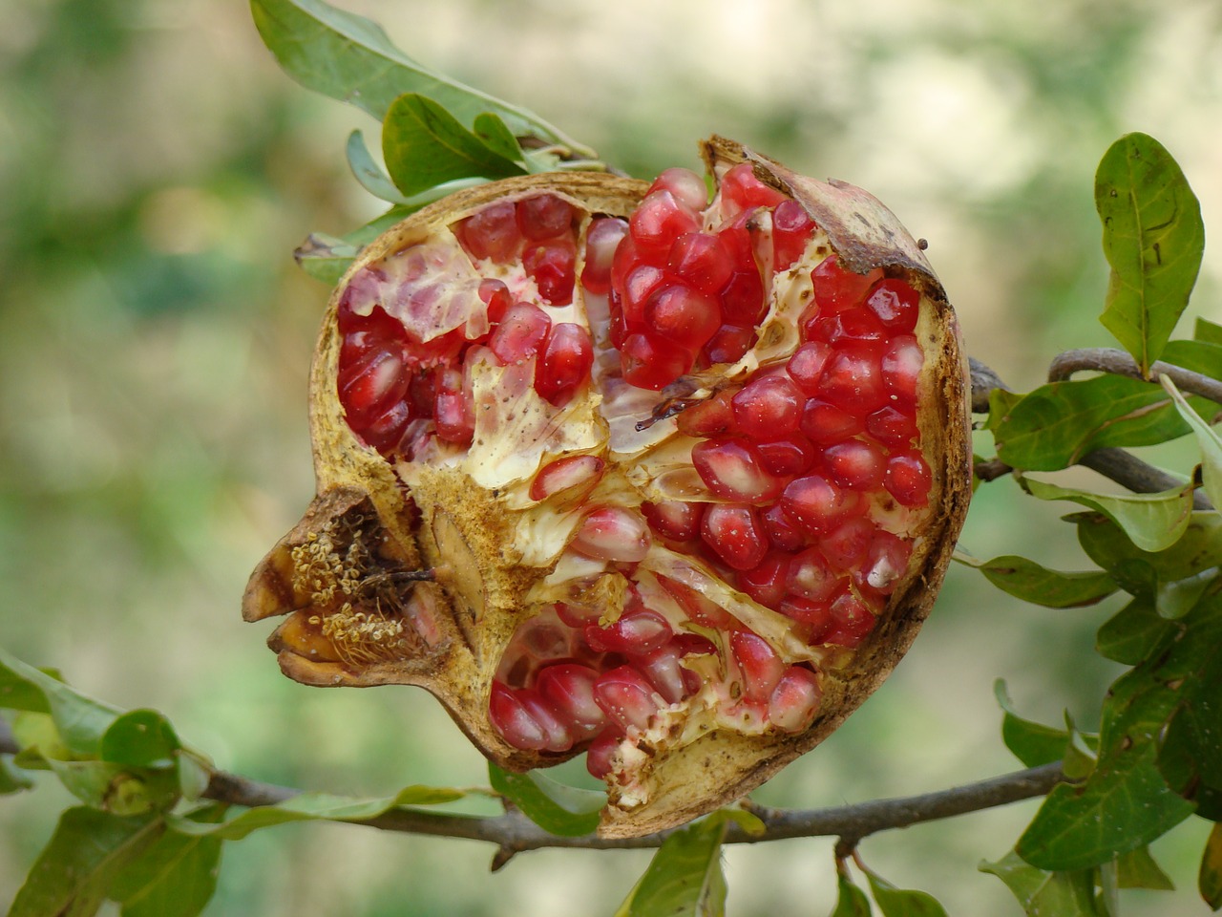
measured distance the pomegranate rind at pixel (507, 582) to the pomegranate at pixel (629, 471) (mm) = 21
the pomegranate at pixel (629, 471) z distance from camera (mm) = 222
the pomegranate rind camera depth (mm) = 217
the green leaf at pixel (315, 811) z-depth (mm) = 226
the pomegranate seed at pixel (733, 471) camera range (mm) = 215
